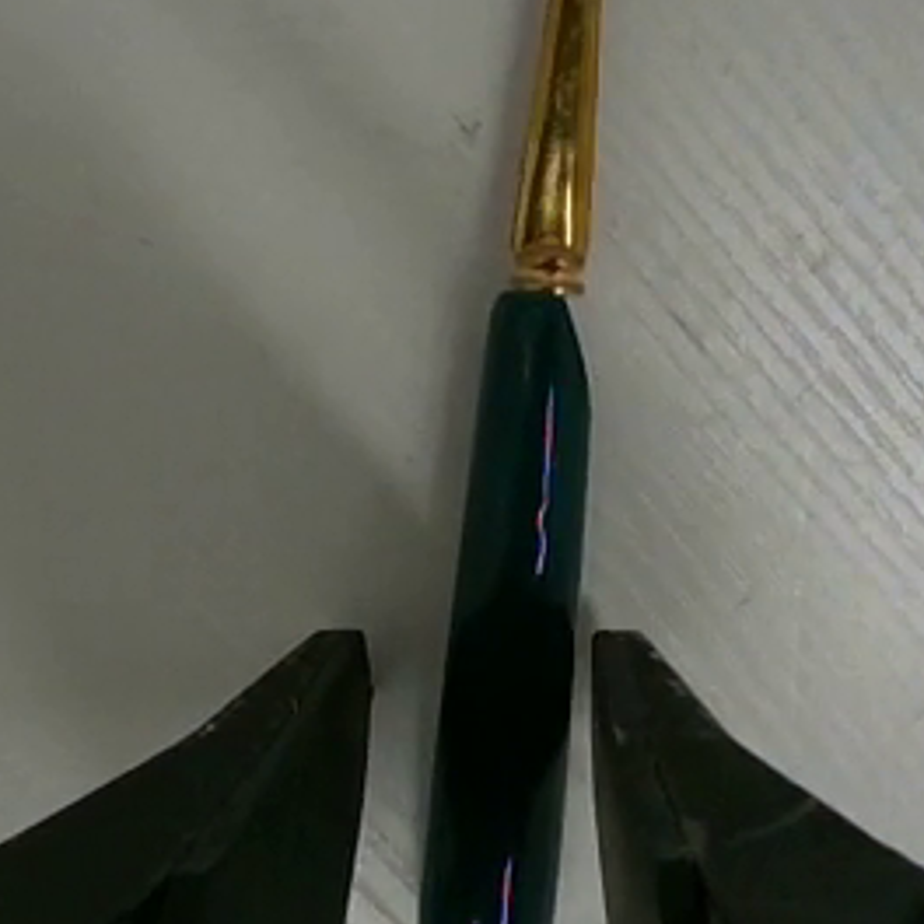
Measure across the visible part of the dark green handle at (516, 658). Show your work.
Real span ≈ 1.3 cm
Endpoints: (449, 652), (571, 664)
Apparent span = sqrt((571 - 449)^2 + (664 - 652)^2) = 123 px
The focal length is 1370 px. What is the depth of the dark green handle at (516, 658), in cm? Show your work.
Distance from the camera = focal length * real span / apparent span = 1370 * 1.3 / 123 = 14.5 cm
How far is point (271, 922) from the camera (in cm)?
9.3
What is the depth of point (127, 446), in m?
0.14
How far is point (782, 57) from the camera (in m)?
0.14
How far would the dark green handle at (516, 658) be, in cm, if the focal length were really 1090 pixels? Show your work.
Distance from the camera = focal length * real span / apparent span = 1090 * 1.3 / 123 = 11.5 cm
